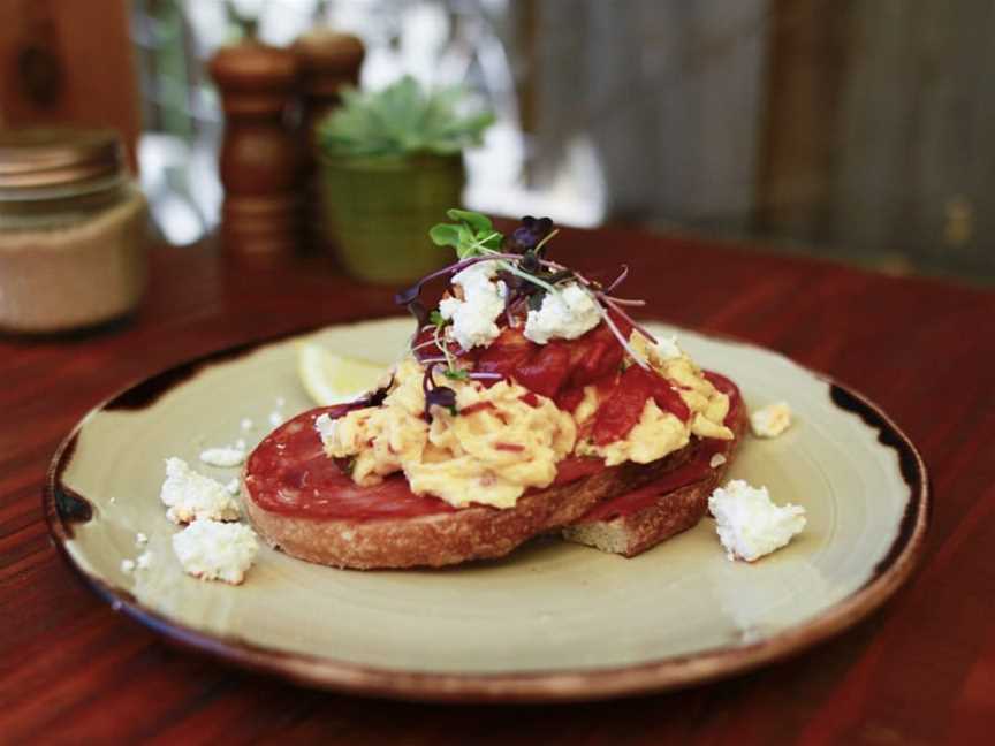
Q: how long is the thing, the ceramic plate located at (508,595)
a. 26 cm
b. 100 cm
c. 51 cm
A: a.
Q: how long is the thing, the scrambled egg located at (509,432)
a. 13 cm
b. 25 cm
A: a.
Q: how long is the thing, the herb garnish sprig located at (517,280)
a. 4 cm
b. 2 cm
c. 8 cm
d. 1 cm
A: c.
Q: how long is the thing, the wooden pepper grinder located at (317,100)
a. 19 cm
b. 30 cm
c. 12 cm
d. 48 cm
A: c.
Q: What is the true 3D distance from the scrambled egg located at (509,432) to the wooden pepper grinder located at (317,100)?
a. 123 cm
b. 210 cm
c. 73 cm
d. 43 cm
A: d.
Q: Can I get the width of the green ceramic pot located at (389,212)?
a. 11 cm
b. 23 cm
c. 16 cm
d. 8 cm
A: d.
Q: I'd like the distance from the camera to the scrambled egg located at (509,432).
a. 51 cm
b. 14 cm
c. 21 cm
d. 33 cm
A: a.
